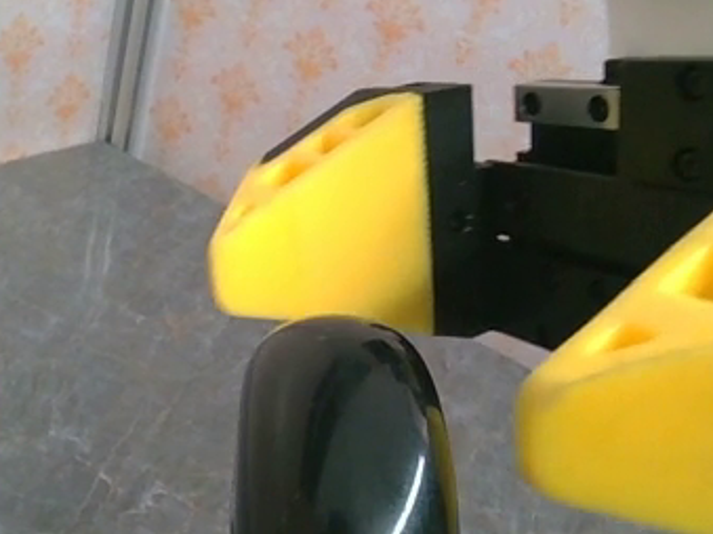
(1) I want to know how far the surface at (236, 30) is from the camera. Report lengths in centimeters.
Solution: Roughly 82.3 cm
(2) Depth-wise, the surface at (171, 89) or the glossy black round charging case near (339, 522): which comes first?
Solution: The glossy black round charging case near (339, 522)
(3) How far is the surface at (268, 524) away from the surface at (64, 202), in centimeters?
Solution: Roughly 71.3 cm
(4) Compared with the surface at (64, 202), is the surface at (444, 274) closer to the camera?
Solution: Yes
